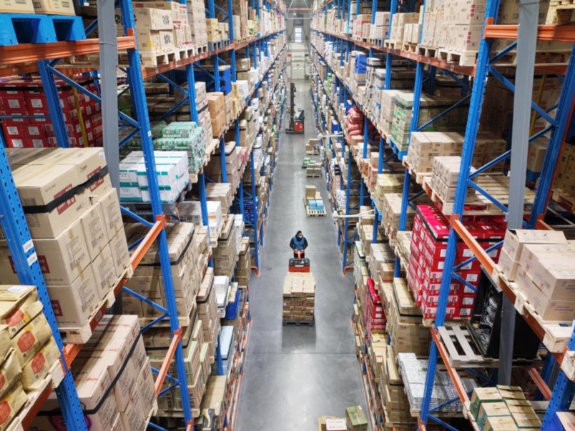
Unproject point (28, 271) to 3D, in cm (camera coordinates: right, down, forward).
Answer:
(-143, 31, 220)

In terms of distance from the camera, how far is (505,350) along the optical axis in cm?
373

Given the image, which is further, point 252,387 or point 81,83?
point 252,387

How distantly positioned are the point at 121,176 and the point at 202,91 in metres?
2.56

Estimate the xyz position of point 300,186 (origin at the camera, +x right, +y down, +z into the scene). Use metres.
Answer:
(0.61, -1.34, 17.95)

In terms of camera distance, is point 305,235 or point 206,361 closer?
point 206,361

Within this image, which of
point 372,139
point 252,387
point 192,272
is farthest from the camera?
point 372,139

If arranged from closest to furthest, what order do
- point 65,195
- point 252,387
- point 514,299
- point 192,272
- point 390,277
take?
point 65,195, point 514,299, point 192,272, point 390,277, point 252,387

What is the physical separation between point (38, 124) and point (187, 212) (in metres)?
2.35

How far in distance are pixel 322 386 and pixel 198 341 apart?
3711 millimetres

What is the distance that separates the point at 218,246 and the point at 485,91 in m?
5.06

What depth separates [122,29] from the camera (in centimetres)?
419

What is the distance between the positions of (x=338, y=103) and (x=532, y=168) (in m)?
11.1

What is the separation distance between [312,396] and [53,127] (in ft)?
21.5

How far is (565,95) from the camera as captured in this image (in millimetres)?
3551

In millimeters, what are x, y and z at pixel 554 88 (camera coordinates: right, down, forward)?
(3324, -1584, 4828)

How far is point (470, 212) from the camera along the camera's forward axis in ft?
13.9

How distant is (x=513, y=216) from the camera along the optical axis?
3.58 metres

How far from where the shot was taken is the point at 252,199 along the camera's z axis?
1129 centimetres

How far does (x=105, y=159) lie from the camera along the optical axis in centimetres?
317

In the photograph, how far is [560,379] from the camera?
98.4 inches

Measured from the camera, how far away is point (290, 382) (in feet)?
26.7

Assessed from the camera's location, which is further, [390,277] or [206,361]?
[390,277]
